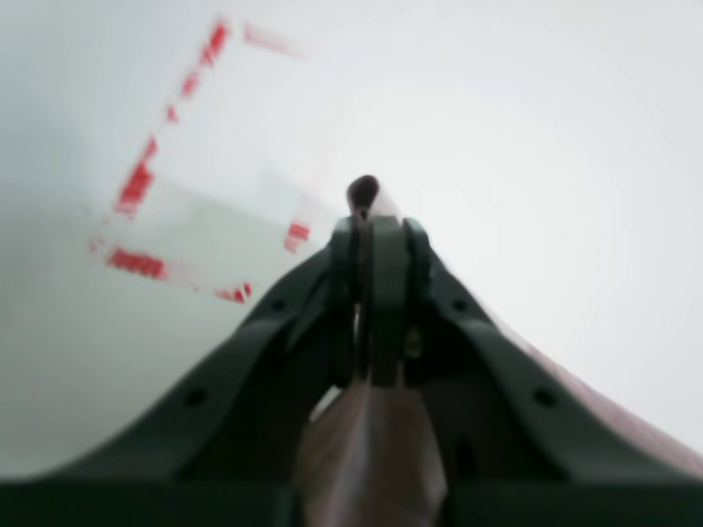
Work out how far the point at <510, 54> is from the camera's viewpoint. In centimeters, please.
Roughly 25.7 centimetres.

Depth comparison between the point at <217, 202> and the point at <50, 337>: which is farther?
The point at <217, 202> is the more distant one.

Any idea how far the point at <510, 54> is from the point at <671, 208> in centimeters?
13.9 centimetres

